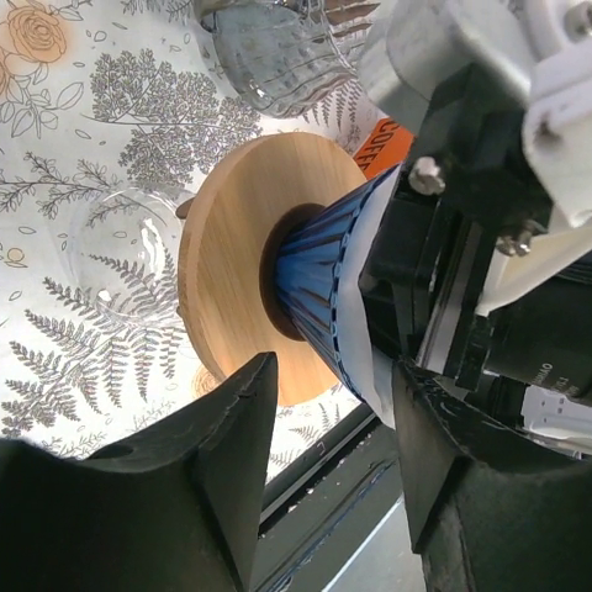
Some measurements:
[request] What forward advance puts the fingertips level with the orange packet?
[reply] ~31.2cm
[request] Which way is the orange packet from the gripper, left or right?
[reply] Right
